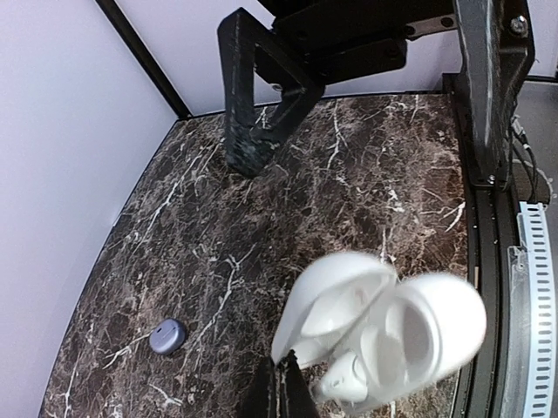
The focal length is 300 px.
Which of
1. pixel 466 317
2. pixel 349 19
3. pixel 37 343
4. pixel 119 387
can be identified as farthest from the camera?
pixel 37 343

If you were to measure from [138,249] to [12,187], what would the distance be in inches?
12.00

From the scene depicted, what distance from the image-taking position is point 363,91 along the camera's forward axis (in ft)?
2.053

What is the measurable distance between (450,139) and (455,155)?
3.7cm

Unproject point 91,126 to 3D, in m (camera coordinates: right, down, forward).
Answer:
(-0.431, -0.199, 0.606)

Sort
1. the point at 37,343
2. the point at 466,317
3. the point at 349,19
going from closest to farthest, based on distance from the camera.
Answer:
the point at 466,317 → the point at 349,19 → the point at 37,343

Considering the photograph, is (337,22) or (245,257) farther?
(245,257)

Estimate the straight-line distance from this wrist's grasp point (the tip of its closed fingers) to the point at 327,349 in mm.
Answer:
18

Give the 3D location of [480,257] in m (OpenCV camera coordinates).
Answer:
(0.269, 0.061, 0.317)

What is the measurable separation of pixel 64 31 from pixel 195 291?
25.93 inches

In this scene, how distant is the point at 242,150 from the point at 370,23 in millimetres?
84

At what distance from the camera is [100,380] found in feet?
1.360

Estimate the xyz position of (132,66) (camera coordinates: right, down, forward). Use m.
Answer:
(-0.381, -0.392, 0.692)

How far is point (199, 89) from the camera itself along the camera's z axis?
80.0 cm

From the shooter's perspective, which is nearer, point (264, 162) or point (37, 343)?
point (264, 162)

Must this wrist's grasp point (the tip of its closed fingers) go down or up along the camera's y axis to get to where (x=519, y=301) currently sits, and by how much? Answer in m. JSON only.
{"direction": "down", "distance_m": 0.056}

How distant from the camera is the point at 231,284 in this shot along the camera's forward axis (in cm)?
43.9

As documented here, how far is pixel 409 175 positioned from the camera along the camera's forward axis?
428 millimetres

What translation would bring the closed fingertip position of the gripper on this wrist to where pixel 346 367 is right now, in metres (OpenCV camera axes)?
(0.021, -0.004, -0.008)

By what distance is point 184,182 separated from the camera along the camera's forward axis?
0.627m

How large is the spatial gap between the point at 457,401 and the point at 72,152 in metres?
0.813

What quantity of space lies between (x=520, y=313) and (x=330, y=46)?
1.172ft

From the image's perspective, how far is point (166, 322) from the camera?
0.410 m

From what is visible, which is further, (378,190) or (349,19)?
(378,190)

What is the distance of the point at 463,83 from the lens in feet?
1.612

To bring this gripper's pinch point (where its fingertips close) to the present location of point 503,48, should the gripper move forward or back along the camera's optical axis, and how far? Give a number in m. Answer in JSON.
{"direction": "back", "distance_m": 0.021}

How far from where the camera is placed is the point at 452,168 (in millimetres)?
404
